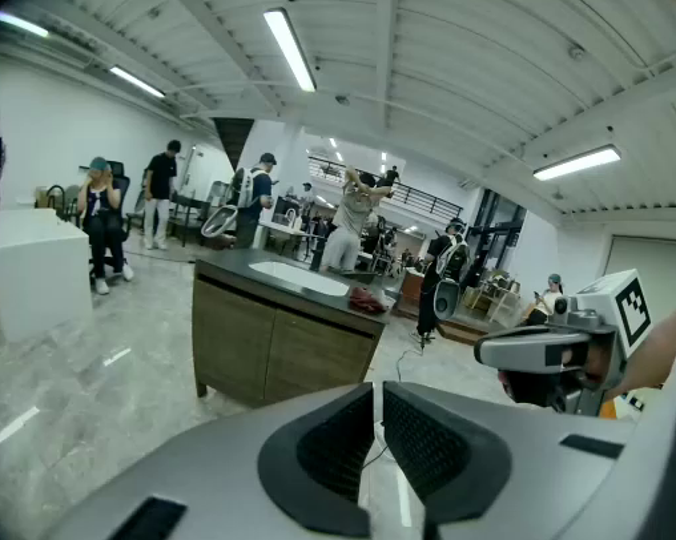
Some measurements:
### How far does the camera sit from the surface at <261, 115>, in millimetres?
3308

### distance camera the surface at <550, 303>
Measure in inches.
71.0

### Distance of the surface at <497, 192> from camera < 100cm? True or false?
false

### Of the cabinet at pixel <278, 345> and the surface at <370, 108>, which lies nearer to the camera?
cabinet at pixel <278, 345>

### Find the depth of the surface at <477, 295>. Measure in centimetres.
409.7

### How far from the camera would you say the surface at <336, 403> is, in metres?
0.079

